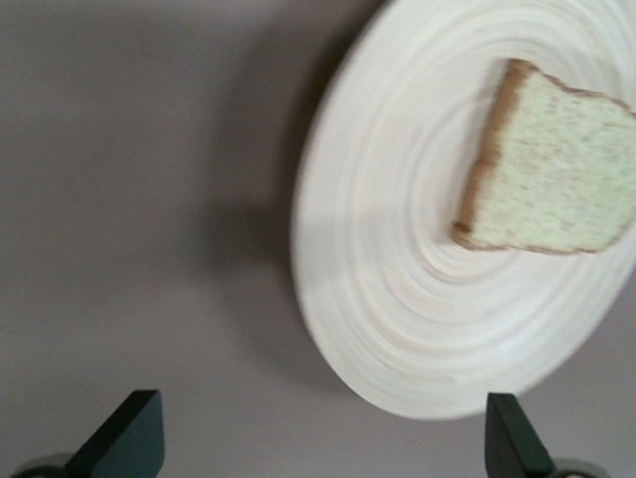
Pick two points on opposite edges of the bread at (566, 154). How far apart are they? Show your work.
True span ≈ 10.6 cm
Endpoints: (535, 249), (588, 92)
Apparent span = sqrt((588 - 535)^2 + (249 - 92)^2) = 166 px
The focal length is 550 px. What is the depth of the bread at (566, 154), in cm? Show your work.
Depth = focal length * true span / apparent span = 550 * 10.6 / 166 = 35.1 cm
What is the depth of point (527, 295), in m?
0.40
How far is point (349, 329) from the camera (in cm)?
30.8
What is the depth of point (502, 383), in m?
0.40
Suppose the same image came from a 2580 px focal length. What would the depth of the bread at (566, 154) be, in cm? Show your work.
Depth = focal length * true span / apparent span = 2580 * 10.6 / 166 = 164.7 cm
